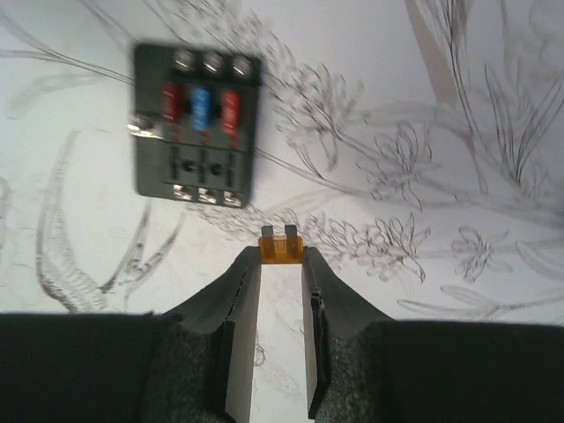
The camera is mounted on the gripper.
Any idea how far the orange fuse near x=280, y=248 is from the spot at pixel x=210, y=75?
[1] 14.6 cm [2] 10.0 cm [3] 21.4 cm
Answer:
2
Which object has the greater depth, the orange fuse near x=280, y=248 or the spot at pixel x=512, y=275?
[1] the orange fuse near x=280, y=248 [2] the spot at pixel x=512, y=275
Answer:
2
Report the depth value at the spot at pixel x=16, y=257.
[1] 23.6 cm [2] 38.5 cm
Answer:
1
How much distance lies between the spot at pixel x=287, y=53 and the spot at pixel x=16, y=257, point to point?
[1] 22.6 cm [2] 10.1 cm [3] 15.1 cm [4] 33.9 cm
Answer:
1
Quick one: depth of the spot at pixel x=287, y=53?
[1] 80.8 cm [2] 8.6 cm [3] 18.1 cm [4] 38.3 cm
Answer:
3
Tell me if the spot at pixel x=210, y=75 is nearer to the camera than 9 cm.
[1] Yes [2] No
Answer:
2
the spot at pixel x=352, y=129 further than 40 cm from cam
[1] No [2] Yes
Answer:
1
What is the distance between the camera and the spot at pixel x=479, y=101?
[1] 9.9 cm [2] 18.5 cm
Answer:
2
